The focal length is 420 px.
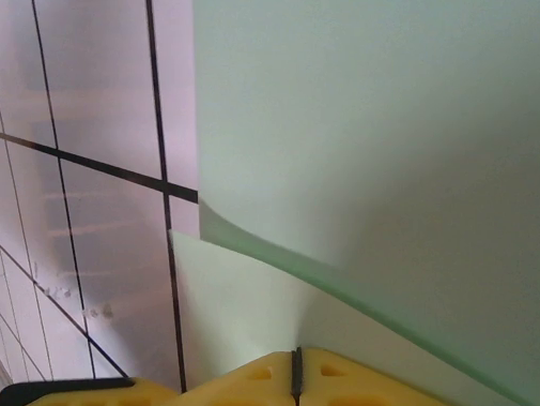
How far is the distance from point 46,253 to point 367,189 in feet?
0.793

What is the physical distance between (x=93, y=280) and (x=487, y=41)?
196 mm

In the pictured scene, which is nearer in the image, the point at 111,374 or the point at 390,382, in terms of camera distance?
the point at 390,382

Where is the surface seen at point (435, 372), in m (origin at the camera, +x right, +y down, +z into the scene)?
(0.030, 0.031, 0.075)

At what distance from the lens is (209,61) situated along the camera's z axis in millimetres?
106

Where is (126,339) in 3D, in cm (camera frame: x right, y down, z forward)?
(-6.4, 6.1, 18.9)

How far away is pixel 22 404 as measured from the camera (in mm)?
127

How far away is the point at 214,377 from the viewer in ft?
0.449

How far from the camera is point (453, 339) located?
71 mm

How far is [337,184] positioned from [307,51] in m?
0.026

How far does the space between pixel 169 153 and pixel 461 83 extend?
8.9cm

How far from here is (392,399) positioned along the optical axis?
67 mm

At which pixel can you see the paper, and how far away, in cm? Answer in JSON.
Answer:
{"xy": [406, 139], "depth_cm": 7.1}

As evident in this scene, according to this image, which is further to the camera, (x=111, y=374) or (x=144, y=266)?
(x=111, y=374)

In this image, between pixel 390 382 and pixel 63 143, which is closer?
pixel 390 382

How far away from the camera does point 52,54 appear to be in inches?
7.25

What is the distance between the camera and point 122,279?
6.98 inches

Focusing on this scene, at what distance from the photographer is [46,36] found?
185 millimetres
